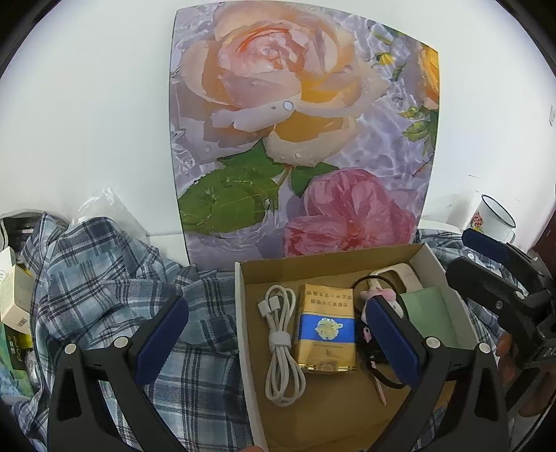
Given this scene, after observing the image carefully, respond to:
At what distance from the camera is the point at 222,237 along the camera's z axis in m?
0.218

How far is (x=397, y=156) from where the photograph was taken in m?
0.195

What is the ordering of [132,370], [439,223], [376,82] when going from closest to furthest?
[132,370]
[376,82]
[439,223]

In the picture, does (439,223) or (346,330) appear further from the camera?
(439,223)

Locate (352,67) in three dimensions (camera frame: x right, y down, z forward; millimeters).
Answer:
(70, -156, 146)

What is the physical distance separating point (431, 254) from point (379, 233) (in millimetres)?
77

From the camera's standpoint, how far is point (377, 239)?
9.63 inches

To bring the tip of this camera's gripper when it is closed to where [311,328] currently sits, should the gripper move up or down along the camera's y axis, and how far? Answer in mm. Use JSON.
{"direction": "down", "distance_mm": 46}

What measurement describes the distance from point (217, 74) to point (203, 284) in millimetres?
196

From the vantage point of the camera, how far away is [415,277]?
0.226 m

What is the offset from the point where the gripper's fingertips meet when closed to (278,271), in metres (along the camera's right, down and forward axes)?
(0.001, 0.001, 0.079)

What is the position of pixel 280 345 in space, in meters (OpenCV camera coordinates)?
(0.002, 0.090, 0.158)

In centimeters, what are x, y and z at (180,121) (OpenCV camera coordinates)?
(-8.6, -10.0, 15.6)

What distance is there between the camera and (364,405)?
134mm

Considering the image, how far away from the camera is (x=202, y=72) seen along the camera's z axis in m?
0.137

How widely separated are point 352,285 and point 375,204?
0.093m

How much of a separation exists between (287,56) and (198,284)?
0.752 ft

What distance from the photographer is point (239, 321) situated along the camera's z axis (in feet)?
0.495

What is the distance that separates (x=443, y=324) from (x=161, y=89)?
39.5 centimetres

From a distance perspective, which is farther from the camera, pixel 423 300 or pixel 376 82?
pixel 423 300

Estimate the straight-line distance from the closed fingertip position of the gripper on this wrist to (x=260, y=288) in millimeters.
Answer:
88

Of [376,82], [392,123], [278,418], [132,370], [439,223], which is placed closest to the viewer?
[132,370]

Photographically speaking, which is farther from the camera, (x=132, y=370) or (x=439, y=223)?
(x=439, y=223)

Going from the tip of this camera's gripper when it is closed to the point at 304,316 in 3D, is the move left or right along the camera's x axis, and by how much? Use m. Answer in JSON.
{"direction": "right", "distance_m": 0.024}

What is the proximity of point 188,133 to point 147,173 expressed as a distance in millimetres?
97

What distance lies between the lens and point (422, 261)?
0.759 ft

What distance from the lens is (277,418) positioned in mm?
127
